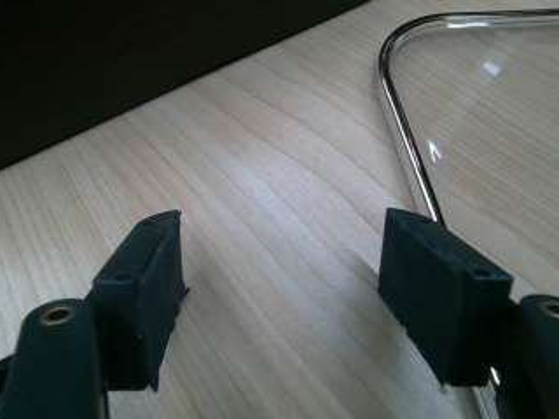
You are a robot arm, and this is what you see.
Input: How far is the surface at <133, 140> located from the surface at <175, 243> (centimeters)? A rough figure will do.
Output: 6 centimetres
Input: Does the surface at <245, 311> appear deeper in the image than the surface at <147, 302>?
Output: Yes
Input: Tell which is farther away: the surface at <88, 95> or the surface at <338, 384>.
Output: The surface at <88, 95>
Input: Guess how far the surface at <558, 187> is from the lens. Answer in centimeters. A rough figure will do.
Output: 13 centimetres
